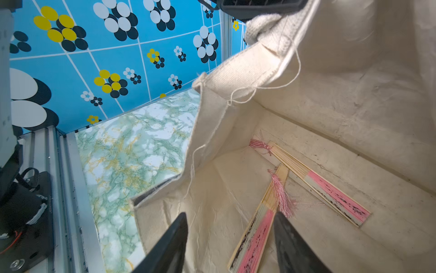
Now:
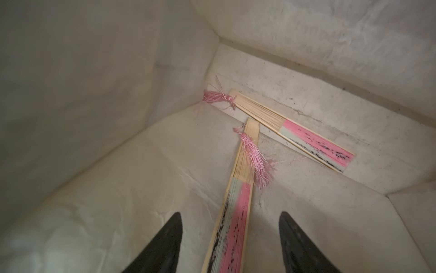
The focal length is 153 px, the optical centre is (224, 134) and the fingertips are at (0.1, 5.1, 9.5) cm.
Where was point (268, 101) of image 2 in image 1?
[297, 154]
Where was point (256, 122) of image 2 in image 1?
[286, 168]
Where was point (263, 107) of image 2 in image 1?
[293, 157]
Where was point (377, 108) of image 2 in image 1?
[389, 175]
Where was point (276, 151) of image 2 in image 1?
[299, 194]
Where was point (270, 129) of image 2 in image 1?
[297, 175]
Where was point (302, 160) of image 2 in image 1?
[320, 206]
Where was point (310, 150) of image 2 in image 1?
[329, 199]
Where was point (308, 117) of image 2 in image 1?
[328, 172]
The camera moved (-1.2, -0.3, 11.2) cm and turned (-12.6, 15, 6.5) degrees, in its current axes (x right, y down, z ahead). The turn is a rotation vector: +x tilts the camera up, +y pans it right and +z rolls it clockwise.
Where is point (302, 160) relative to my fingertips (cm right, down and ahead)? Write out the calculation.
Same point in image 1: (320, 206)
Lens distortion: small
With the camera's turn undone = (320, 206) rotated by (12.6, -15, -6.5) degrees = (271, 155)
Disparity in x = 271 - 302 = -31 px
Pixels from centre = 271 - 224 = 47 px
Depth = (focal length * move right - pixels from centre * move ahead) / disparity = (153 * (-1.2) - 47 * 11.2) / (-31) = (-183.6 - 526.4) / (-31) = -710 / (-31) = 22.9 cm
Right of the camera ≈ 11.5 cm
Down from the camera ≈ 3.7 cm
From the fingertips = (right, down, depth) - fingertips = (11.5, 3.7, 22.9) - (0.1, 5.1, 9.5) = (11.4, -1.4, 13.4) cm
Between the fingers? no
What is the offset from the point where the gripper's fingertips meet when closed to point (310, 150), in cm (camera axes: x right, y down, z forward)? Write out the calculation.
Same point in image 1: (329, 199)
Lens distortion: small
With the camera's turn undone = (329, 199) rotated by (12.6, -15, -6.5) degrees = (278, 149)
Disparity in x = 278 - 310 = -32 px
Pixels from centre = 278 - 224 = 54 px
Depth = (focal length * move right - pixels from centre * move ahead) / disparity = (153 * (-1.2) - 54 * 11.2) / (-32) = (-183.6 - 604.8) / (-32) = -788.4 / (-32) = 24.6 cm
Right of the camera = (x - centre x) * depth / focal length = (310 - 224) * 24.6 / 153 = 13.8 cm
Down from the camera = (y - centre y) * depth / focal length = (150 - 134) * 24.6 / 153 = 2.6 cm
From the fingertips = (right, down, depth) - fingertips = (13.8, 2.6, 24.6) - (0.1, 5.1, 9.5) = (13.7, -2.5, 15.1) cm
Between the fingers? no
